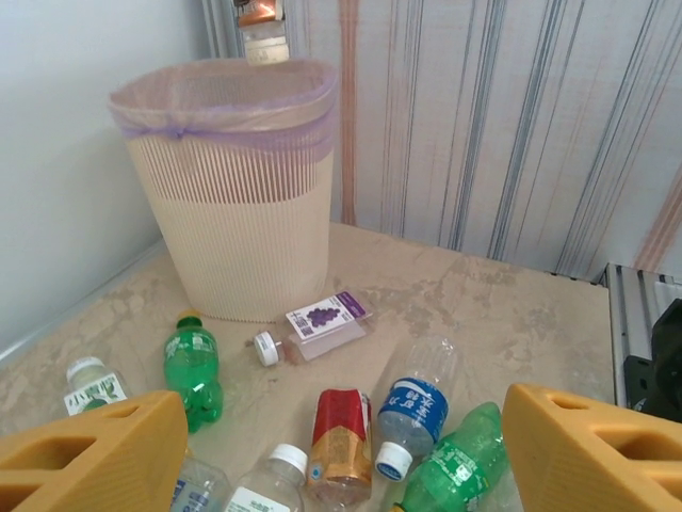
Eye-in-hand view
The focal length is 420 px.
Input: Which is smaller in the real world: the green bottle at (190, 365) or the beige bin at (230, 139)? Format: JSON
Output: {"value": "green bottle"}
Input: In image coordinates, must the beige bin at (230, 139) move up or down to reach the green bottle? Format: JSON
Output: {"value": "down"}
Input: Which way sideways should the green bottle move so that it sits halfway across the photo horizontally? Format: JSON
Output: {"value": "right"}
